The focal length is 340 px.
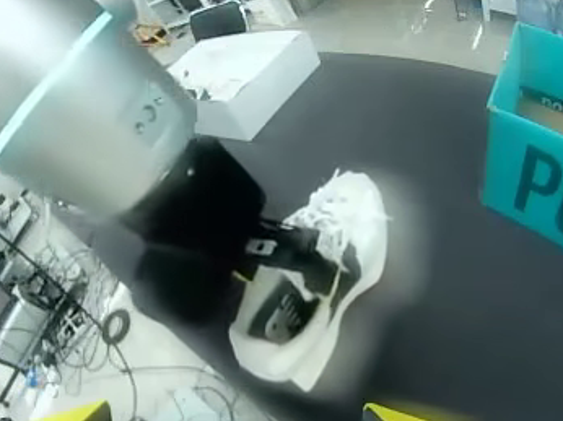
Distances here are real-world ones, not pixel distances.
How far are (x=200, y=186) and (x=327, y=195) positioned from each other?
0.233 meters

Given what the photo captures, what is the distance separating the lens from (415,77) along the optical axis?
0.625 metres

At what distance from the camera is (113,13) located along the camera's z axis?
13.1 cm

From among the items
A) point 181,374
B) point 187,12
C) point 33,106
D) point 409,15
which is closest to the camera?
point 33,106

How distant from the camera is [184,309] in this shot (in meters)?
0.478

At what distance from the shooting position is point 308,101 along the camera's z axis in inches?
26.80

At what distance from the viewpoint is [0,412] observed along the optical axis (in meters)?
1.458

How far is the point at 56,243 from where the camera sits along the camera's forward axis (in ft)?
7.453

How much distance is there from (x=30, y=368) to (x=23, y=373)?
10.4 cm

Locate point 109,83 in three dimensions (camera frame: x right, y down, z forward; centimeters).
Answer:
(-6.9, -5.7, 12.6)

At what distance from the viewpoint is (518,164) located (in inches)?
12.58

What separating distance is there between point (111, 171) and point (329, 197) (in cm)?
29.2

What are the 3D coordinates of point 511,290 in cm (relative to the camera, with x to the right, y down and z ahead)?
(27.5, 7.5, 33.2)

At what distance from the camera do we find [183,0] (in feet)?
14.276

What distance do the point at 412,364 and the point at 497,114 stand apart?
11.14 inches

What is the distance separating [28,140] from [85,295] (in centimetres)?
201.4

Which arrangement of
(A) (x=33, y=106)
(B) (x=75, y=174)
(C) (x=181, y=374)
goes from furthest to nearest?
1. (C) (x=181, y=374)
2. (B) (x=75, y=174)
3. (A) (x=33, y=106)

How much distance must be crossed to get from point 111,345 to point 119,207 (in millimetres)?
1640

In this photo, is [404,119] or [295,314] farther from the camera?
[404,119]

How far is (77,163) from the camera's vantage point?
131mm

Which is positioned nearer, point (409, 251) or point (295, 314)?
point (295, 314)

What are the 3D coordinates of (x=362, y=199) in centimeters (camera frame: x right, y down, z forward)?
(9.7, -1.6, 41.0)

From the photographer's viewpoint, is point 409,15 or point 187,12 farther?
point 187,12
